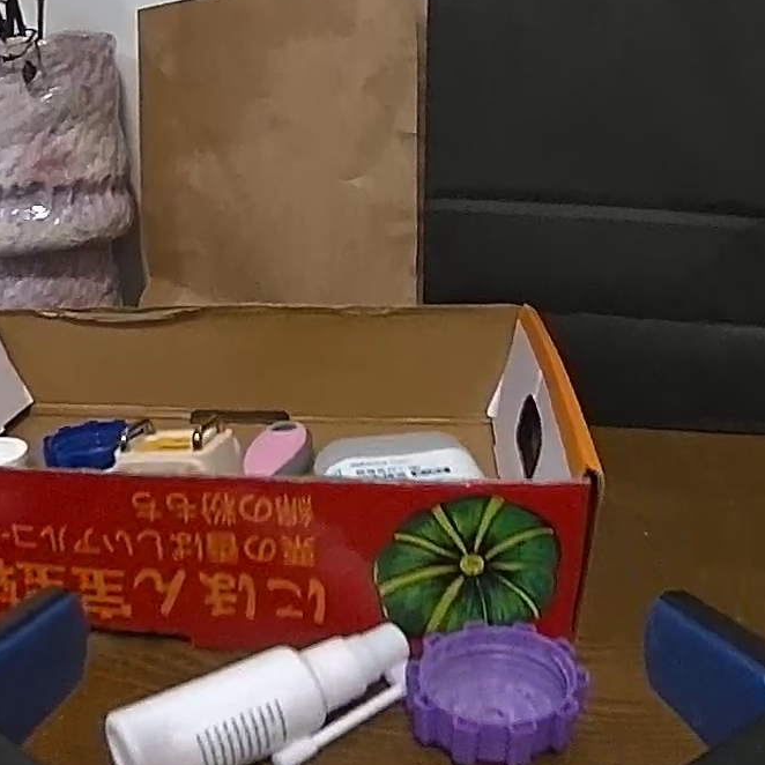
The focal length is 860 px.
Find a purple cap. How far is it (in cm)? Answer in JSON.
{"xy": [491, 693], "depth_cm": 24.2}
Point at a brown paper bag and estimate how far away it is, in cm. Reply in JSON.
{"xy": [280, 99], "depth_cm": 53.5}
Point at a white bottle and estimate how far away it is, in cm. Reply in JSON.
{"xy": [228, 720], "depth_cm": 22.4}
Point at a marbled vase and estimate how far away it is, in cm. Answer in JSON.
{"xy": [42, 193], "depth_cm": 53.3}
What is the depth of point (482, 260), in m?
0.49
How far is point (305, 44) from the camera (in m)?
0.52
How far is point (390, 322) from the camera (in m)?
0.48
